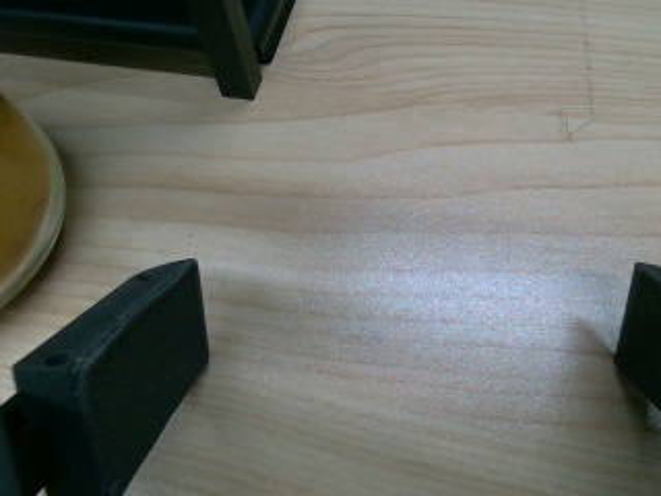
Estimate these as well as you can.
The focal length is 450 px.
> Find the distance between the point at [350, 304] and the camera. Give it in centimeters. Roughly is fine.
14cm
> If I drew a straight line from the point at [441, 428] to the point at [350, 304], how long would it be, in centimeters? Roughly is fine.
5cm
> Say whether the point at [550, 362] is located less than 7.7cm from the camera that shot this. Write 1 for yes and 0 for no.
0
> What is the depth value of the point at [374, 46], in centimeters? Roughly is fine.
19cm
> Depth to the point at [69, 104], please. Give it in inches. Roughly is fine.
8in
